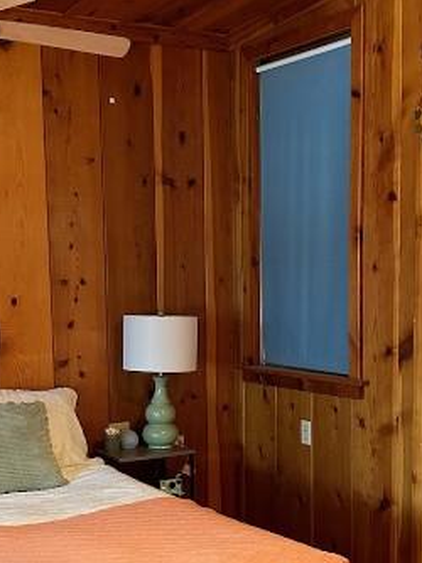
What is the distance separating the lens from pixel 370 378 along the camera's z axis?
392 cm

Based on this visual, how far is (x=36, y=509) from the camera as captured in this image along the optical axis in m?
3.25

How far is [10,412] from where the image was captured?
3.72 m

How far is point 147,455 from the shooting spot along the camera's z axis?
425cm

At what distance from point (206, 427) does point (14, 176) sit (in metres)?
1.55

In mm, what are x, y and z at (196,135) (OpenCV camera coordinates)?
(-72, -704, 4762)

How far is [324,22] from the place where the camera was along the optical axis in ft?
13.7

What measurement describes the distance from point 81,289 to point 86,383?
44 centimetres

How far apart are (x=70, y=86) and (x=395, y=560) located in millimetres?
2535

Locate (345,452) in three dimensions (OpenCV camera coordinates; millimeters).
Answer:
(585, 746, 4074)

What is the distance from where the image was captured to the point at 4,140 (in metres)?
4.28

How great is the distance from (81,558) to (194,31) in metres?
2.91

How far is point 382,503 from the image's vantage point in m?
3.84

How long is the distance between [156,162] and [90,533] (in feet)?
7.28

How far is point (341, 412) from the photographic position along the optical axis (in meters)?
4.09

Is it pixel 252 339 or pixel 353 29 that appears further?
pixel 252 339

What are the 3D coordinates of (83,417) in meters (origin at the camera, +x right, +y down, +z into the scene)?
(-0.60, 0.64, 4.42)

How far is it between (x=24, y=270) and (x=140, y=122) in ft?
3.02

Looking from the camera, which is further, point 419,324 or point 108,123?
point 108,123

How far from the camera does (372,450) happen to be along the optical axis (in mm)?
3905

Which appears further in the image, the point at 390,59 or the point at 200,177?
the point at 200,177
